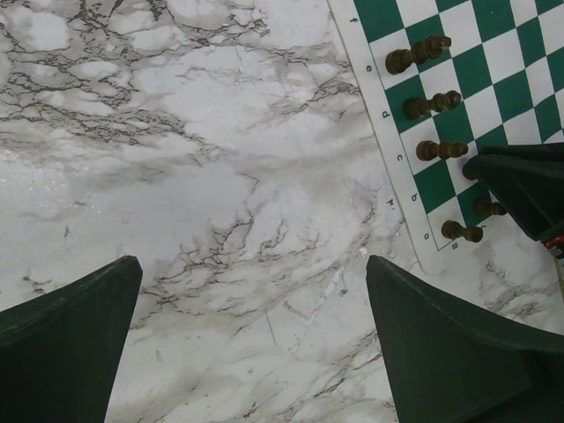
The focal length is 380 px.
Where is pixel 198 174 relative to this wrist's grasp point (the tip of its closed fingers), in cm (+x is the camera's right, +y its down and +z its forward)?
(-4.5, -4.5, 10.9)

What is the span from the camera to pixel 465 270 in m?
0.360

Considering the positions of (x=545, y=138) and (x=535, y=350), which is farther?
(x=545, y=138)

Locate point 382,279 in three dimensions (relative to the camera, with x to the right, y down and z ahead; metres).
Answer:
(0.034, 0.023, 0.129)

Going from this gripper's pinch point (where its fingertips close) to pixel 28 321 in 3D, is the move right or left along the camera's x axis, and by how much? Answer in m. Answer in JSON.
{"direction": "left", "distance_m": 0.044}

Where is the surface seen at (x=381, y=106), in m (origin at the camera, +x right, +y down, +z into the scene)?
(0.078, -0.083, 0.304)

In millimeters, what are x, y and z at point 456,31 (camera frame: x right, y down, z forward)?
(147, -151, 324)

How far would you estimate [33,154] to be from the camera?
0.219m

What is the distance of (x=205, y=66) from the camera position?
0.251m

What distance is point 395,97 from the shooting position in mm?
308

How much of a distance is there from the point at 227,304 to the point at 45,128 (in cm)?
16.4

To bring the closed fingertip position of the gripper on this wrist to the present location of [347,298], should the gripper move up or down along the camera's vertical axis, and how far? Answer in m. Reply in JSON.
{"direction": "down", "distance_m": 0.051}

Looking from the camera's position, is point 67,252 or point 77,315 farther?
point 67,252

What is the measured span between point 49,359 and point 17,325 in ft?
0.041

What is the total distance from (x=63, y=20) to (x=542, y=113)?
40.9cm

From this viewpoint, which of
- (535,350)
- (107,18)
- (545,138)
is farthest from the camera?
(545,138)

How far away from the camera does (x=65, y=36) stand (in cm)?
21.9

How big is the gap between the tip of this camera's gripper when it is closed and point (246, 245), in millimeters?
128

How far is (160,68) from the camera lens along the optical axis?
24.1 centimetres

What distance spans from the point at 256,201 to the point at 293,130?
0.058 metres

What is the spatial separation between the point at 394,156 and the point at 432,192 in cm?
5.1

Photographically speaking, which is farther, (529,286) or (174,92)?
(529,286)

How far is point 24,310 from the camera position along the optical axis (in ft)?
0.292

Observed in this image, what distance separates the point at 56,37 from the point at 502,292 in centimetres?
42.9

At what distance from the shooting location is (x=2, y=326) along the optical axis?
0.078 metres

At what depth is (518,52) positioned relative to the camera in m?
0.353

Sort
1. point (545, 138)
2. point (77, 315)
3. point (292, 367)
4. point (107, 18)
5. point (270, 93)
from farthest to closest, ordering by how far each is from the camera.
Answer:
point (545, 138) > point (292, 367) > point (270, 93) > point (107, 18) > point (77, 315)
